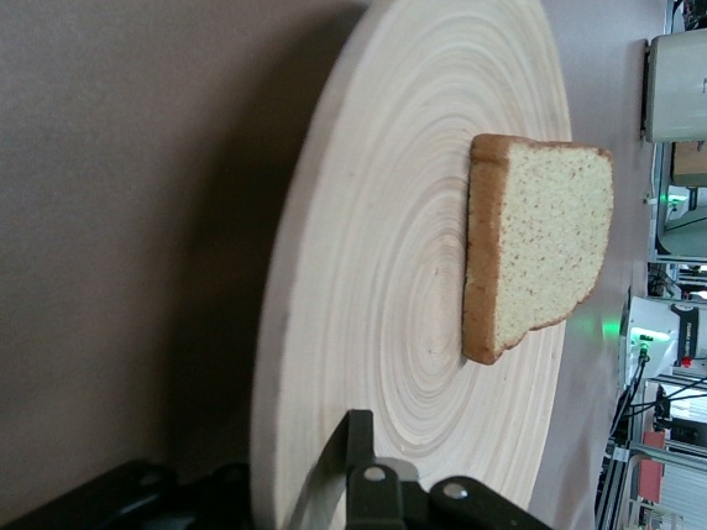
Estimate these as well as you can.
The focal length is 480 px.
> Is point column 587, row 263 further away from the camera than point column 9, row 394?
Yep
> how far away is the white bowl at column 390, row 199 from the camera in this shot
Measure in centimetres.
No white bowl in this image
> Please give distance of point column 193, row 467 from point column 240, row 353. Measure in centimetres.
3
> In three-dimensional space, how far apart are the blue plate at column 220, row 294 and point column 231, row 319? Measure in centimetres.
Not in the image
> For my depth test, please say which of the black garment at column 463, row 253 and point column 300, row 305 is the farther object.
Not in frame
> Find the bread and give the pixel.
column 537, row 239
